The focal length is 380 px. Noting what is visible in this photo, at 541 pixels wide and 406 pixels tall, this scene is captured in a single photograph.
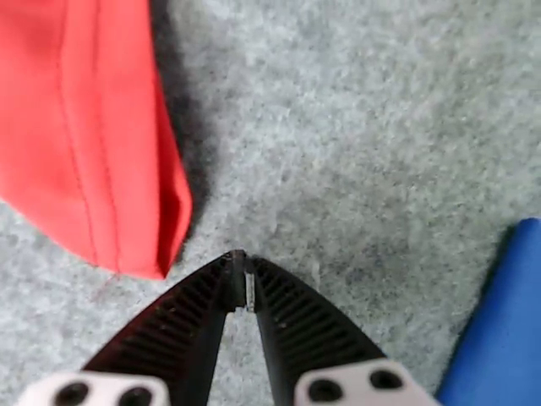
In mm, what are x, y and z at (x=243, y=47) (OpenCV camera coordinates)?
(-4, -40, 103)

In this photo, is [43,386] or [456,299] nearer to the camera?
[43,386]

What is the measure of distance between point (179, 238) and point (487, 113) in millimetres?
94

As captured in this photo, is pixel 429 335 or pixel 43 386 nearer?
pixel 43 386

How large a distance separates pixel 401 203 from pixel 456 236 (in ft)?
0.068

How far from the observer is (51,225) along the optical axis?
0.317 feet

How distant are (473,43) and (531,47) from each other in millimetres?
16

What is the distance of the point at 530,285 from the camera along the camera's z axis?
4.58 inches

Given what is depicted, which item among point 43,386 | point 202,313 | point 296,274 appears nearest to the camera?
point 43,386

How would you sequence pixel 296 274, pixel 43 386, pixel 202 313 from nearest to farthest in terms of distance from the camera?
pixel 43 386 < pixel 202 313 < pixel 296 274

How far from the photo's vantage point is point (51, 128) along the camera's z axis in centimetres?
8.0

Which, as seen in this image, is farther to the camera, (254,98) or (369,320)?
(369,320)

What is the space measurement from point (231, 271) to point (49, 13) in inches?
3.07

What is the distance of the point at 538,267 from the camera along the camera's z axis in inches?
4.52

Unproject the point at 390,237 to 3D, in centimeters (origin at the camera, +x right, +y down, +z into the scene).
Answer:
(4.0, 1.2, 11.9)

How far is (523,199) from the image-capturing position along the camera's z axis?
4.59 inches

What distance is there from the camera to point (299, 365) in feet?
0.267

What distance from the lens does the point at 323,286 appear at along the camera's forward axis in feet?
0.405

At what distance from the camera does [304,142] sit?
0.111 metres

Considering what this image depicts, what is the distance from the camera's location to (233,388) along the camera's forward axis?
0.438 ft

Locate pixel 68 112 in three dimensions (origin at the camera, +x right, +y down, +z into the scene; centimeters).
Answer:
(-3.9, -1.8, 7.9)

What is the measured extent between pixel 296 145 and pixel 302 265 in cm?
3.8
